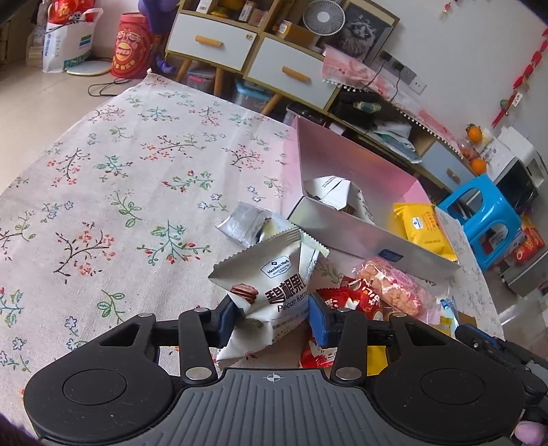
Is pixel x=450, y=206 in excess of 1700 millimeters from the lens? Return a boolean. False
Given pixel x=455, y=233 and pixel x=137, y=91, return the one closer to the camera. pixel x=137, y=91
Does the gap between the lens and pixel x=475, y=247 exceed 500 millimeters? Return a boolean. True
